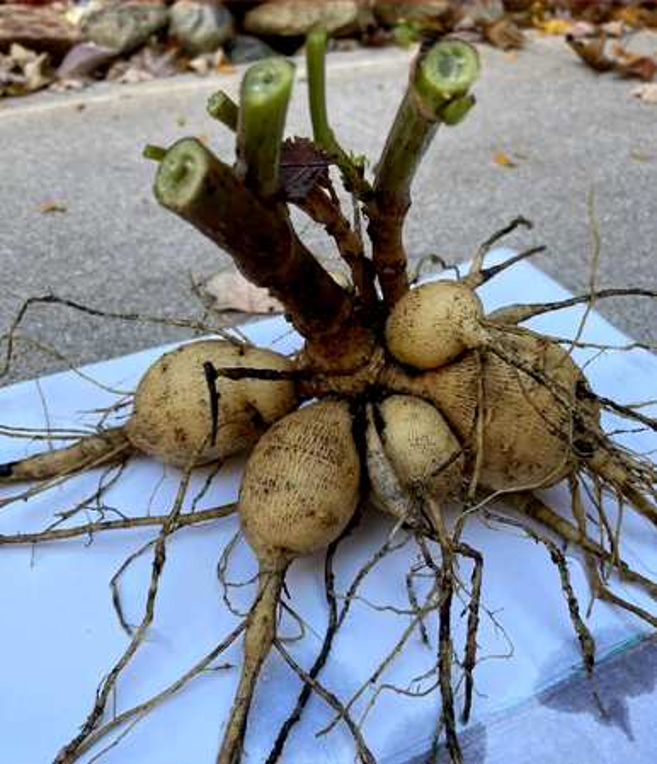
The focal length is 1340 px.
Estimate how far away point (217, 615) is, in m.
0.58
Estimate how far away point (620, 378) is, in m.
0.71
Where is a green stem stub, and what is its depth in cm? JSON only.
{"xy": [262, 121], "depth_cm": 49.0}
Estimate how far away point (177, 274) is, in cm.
98.2
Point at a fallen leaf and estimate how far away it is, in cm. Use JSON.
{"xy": [237, 295], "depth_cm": 89.3}
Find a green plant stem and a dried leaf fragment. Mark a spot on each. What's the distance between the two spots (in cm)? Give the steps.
Green plant stem: at (411, 145), depth: about 54.5 cm
Dried leaf fragment: at (302, 167), depth: about 54.5 cm
Difference in the image plane: about 4.5 cm
Depth difference = 54.5 - 54.5 = 0.0 cm
Distance = sqrt(difference in the image plane^2 + depth difference^2) = sqrt(4.5^2 + 0.0^2) = 4.5 cm
